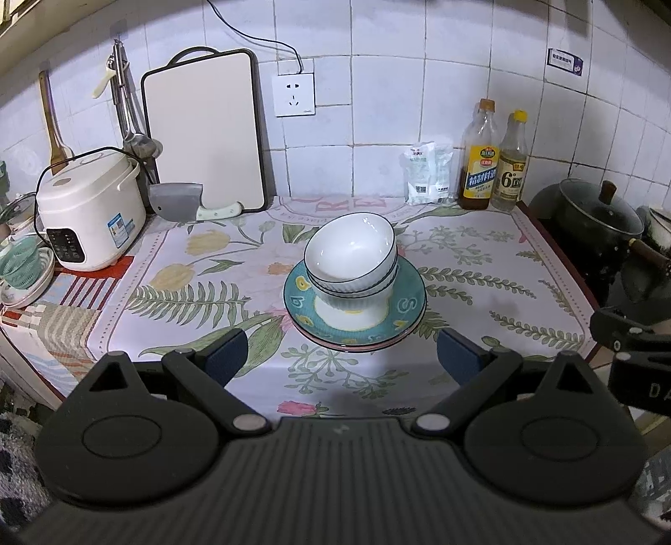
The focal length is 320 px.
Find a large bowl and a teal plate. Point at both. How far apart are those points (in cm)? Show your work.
Large bowl: at (350, 254), depth ~ 42.4 cm
Teal plate: at (404, 313), depth ~ 42.4 cm
Offset in the image plane ~ 10.9 cm
Depth offset = 42.4 - 42.4 = 0.0 cm
Total distance = sqrt(offset in the image plane**2 + depth offset**2) = sqrt(10.9**2 + 0.0**2) = 10.9 cm
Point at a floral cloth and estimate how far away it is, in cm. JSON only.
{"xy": [497, 284], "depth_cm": 49.6}
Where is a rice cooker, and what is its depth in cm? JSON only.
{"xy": [92, 208], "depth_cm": 46.6}
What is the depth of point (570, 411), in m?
0.05
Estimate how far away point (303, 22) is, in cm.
48.3
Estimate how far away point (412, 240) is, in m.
0.60
